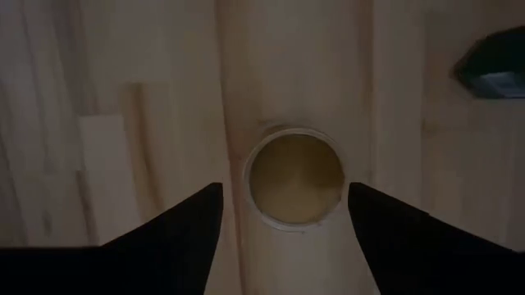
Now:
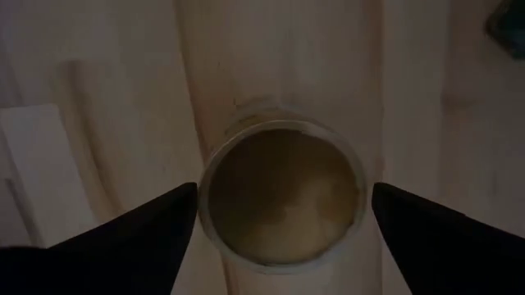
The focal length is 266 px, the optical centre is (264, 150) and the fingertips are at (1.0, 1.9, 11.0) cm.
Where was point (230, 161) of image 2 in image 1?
[263, 153]
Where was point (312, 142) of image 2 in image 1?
[316, 142]
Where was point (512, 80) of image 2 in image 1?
[476, 114]
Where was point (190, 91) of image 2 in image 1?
[224, 109]
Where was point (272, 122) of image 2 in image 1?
[289, 130]
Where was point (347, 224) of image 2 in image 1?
[336, 201]
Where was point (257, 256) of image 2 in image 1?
[276, 218]
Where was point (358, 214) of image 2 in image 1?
[344, 194]
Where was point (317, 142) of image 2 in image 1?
[318, 143]
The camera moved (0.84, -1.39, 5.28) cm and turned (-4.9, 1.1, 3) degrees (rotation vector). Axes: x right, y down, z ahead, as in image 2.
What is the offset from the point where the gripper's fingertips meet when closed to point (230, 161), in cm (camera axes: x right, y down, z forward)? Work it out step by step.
Same point in image 1: (263, 153)
Lens distortion: small
Corrected for the turn = (263, 153) rotated by (4.9, -1.1, -3) degrees = (257, 130)
Disparity in y = 130 − 161 = -31 px
Pixels from centre = 130 − 150 = -20 px
Depth = (focal length × move down − pixels from centre × move ahead) / disparity = (266 × (-1.39) − (-20) × 5.28) / (-31) = (-369.74 − (-105.6)) / (-31) = -264.14 / (-31) = 8.5 cm
Right of the camera = (x − centre x) × depth / focal length = (230 − 264) × 8.5 / 266 = -1.1 cm
Down from the camera = (y − centre y) × depth / focal length = (161 − 150) × 8.5 / 266 = 0.4 cm
Offset = (right, down, depth) − fingertips = (-1.1, 0.4, 8.5) − (1.0, 1.9, 11.0) = (-2.1, -1.5, -2.5) cm
If I closed now, would that point be between the fingertips? no
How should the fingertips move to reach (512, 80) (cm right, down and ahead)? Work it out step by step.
Same point in image 1: (476, 114)
Lens distortion: small
Corrected for the turn = (476, 114) rotated by (4.9, -1.1, -3) degrees = (469, 80)
Disparity in x = 469 − 512 = -43 px
Pixels from centre = 469 − 264 = 205 px
Depth = (focal length × move right − pixels from centre × move ahead) / disparity = (266 × 0.84 − 205 × 5.28) / (-43) = (223.44 − 1082.4) / (-43) = -858.96 / (-43) = 20.0 cm
Right of the camera ≈ 18.9 cm
Down from the camera ≈ -5.3 cm
Offset = (right, down, depth) − fingertips = (18.9, -5.3, 20.0) − (1.0, 1.9, 11.0) = (17.9, -7.2, 9.0) cm
If I closed now, would that point be between the fingertips? no
